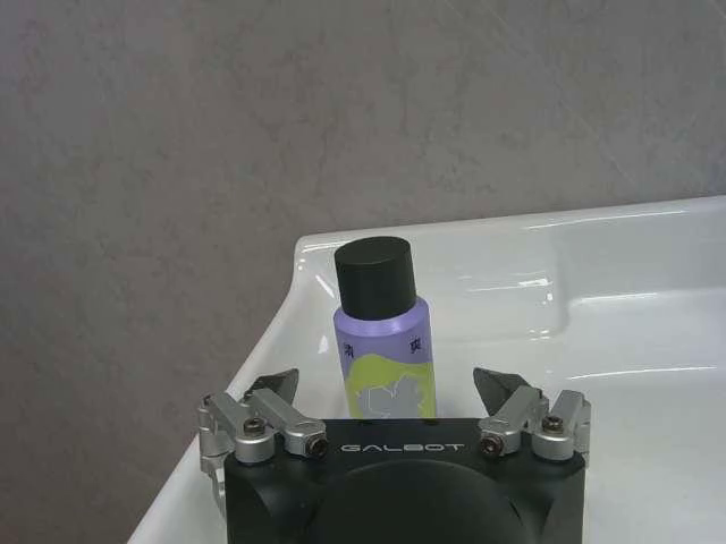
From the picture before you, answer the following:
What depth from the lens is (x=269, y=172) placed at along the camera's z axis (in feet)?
1.27

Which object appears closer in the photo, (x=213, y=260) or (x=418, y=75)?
(x=418, y=75)

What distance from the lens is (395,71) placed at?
341mm

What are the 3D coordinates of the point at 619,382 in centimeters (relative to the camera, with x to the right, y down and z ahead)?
(16.5, 6.7, 28.6)

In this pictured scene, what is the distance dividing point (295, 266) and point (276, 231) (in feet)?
0.17

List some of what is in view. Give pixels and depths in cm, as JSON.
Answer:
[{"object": "small purple bottle", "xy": [385, 341], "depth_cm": 18.6}]

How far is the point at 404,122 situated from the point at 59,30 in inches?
11.43

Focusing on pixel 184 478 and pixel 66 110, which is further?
pixel 66 110

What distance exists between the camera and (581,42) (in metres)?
0.32

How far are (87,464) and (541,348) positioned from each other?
0.60 m

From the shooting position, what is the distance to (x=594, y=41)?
315 mm

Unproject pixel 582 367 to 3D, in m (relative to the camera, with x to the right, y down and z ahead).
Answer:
(0.146, 0.060, 0.297)

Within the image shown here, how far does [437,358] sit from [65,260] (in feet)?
1.28

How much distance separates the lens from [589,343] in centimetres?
31.6

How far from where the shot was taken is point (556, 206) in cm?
36.7

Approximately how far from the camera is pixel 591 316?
342 millimetres

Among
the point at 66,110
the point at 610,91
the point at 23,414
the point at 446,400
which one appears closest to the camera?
the point at 446,400

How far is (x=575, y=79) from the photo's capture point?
32.7cm
